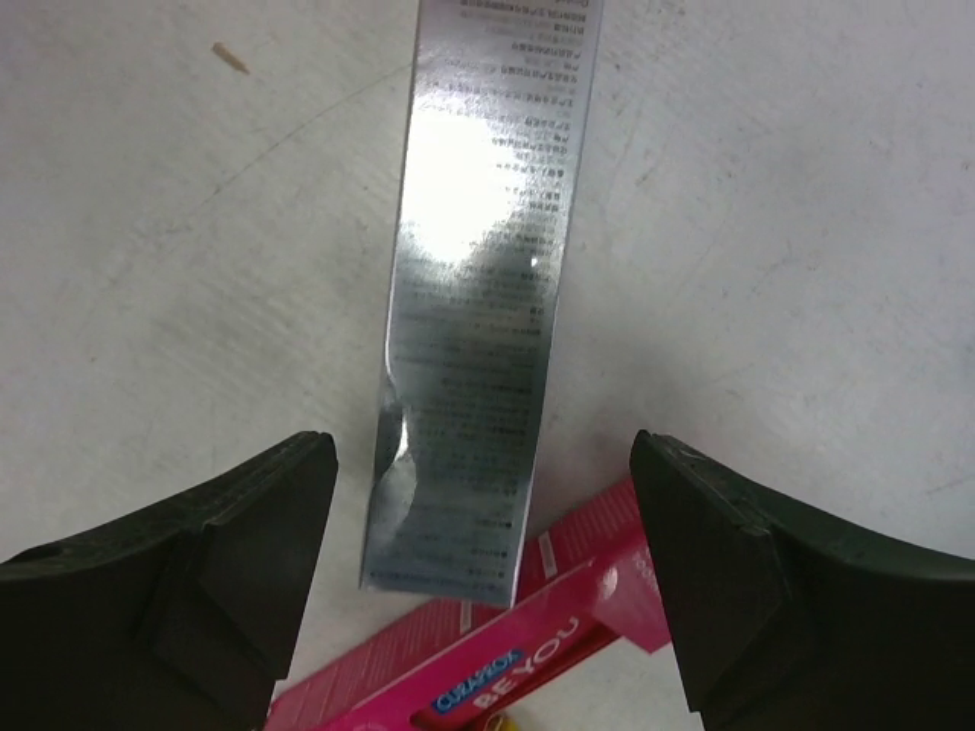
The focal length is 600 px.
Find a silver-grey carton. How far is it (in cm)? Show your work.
Position in the image: (480, 274)
Edges: (392, 280), (556, 305)
Size in the image = √((556 − 392)² + (305 − 280)²) = 166 px
True size ≈ 4.1 cm
Distance from the camera = focal length × true size / size in the image = 600 × 4.1 / 166 = 14.8 cm
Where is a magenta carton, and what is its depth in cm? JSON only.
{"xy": [503, 678], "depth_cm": 18.0}
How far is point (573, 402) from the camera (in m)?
0.194
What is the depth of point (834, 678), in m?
0.066
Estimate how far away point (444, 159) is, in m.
0.143
